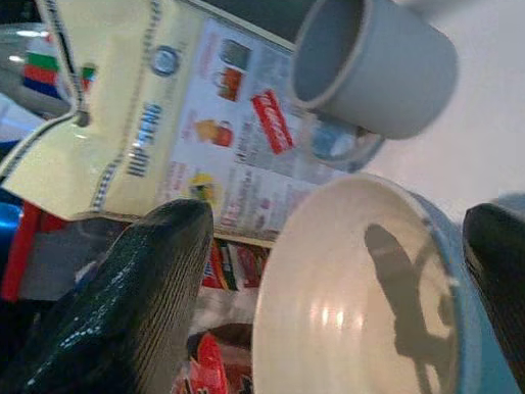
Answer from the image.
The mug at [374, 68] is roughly 0.07m across.
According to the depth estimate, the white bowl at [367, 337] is 0.25m from the camera.
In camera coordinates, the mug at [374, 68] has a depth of 0.23m.
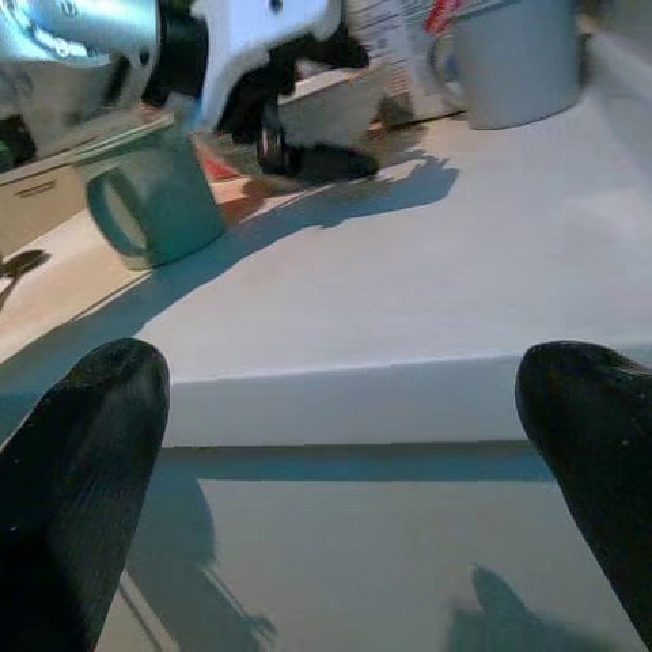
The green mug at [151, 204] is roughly 0.08m across.
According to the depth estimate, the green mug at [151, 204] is 0.35m from the camera.
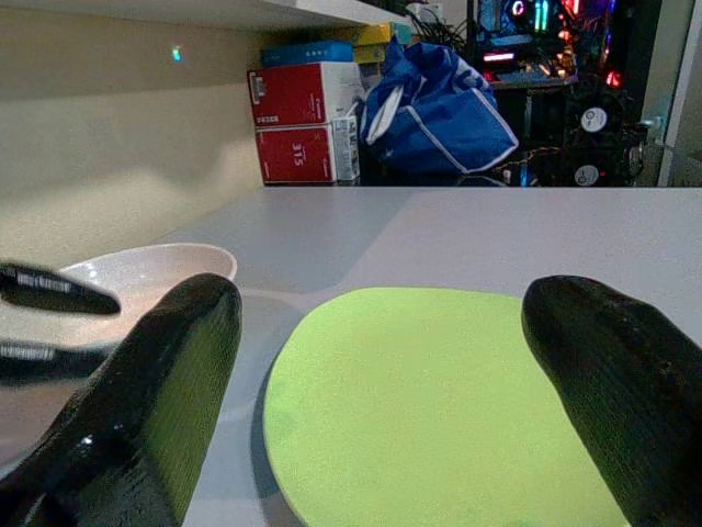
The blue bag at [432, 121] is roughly 0.24m across.
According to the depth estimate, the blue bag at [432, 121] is 0.75m from the camera.
